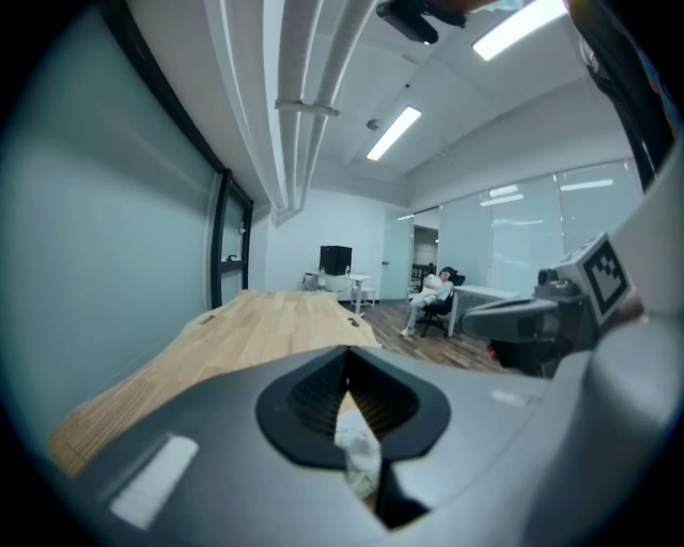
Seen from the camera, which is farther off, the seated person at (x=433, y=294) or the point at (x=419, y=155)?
the point at (x=419, y=155)

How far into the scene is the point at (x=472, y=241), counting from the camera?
about 246.0 cm

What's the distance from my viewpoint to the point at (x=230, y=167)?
about 112.4 cm

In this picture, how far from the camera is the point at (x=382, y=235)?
about 395.6 cm

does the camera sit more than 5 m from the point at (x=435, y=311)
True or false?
false

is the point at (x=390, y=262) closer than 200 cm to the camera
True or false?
false

